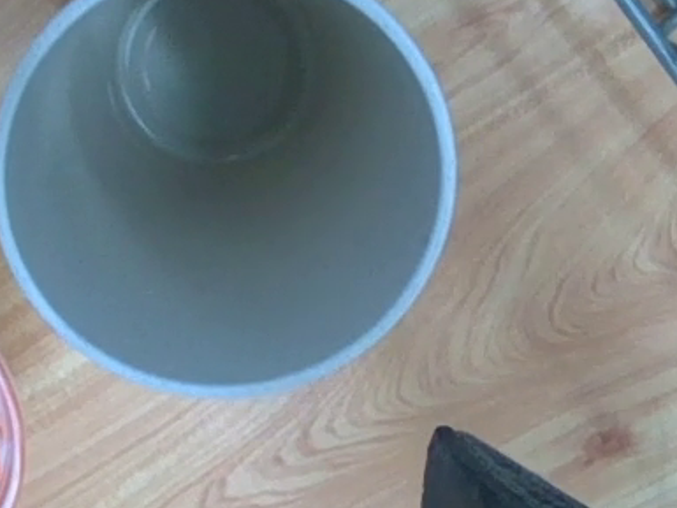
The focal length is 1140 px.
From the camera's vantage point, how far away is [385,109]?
0.255m

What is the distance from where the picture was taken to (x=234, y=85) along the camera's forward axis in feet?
1.107

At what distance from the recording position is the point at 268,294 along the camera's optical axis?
0.262 metres

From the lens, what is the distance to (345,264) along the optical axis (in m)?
0.254

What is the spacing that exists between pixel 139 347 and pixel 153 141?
0.120 meters

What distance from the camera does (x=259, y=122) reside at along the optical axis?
341mm

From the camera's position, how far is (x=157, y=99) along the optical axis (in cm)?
33.6

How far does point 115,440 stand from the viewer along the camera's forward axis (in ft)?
1.224

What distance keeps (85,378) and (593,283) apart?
163 mm

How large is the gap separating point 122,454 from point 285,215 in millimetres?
123

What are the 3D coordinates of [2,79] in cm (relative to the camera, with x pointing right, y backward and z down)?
(-10.0, -33.0, -5.2)

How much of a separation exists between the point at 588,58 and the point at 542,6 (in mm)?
21

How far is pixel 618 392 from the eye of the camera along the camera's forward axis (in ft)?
1.267

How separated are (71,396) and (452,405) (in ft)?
0.409

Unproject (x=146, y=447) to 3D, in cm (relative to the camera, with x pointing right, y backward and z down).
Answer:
(-6.5, -37.5, 6.5)

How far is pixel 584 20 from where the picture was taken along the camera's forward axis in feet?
1.132

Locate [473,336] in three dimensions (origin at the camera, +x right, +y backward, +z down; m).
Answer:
(0.041, -0.374, 0.027)

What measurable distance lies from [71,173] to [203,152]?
83 millimetres
